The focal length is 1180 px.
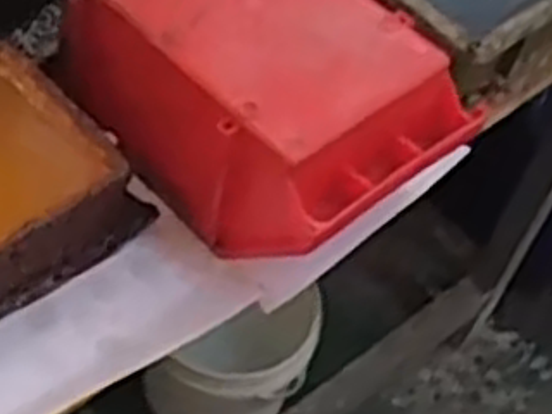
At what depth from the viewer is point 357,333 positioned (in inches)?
69.58

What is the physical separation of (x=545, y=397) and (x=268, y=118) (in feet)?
3.572

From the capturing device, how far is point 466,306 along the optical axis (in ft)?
5.178

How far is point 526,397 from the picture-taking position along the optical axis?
1623 millimetres

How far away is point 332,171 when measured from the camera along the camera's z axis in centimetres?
67.2

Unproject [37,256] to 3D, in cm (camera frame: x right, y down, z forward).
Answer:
(-14.0, 2.9, 67.7)

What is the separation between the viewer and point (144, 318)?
69.5 cm

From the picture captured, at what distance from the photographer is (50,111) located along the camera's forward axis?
0.699 meters

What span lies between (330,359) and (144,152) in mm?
1119

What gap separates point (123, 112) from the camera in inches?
28.95

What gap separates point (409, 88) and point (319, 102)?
7.0cm

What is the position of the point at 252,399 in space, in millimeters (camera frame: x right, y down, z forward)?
(-29, 229, 1401)

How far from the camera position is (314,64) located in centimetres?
68.5

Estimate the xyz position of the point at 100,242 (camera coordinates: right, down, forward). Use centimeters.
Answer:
(-10.6, 2.1, 70.5)

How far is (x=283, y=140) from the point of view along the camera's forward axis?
648 mm
